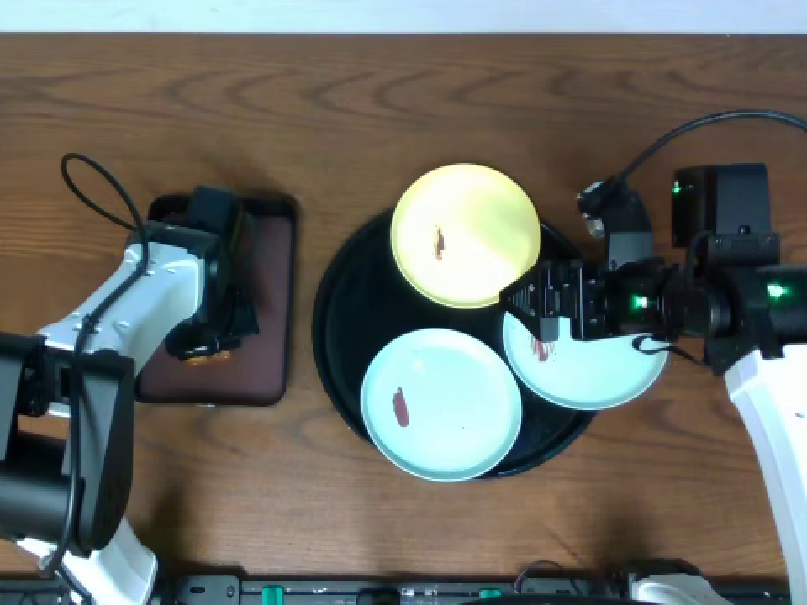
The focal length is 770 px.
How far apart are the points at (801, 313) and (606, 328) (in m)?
0.177
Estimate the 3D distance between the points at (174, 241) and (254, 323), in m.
0.199
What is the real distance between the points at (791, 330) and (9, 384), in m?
0.475
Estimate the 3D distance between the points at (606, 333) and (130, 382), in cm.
38.6
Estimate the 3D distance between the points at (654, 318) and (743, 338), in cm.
12.7
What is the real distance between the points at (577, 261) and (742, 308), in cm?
16.9
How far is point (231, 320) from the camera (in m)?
0.811
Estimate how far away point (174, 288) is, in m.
0.600
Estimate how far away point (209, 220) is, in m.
0.733
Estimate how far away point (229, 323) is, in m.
0.810
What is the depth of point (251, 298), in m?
0.837
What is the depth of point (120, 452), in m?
0.489
